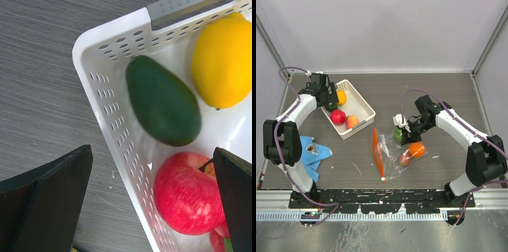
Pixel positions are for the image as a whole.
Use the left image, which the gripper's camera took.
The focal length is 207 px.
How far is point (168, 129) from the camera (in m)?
0.199
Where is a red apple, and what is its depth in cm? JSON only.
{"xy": [190, 191], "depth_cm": 18.0}
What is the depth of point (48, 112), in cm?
24.1
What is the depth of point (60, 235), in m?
0.100
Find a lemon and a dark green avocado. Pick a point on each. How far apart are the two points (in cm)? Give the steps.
Lemon: at (228, 60), depth: about 18.0 cm
Dark green avocado: at (163, 102), depth: about 19.0 cm
Offset in the image plane: about 6.7 cm
Depth offset = 19.0 - 18.0 = 1.0 cm
Total distance = sqrt(offset in the image plane^2 + depth offset^2) = sqrt(6.7^2 + 1.0^2) = 6.8 cm
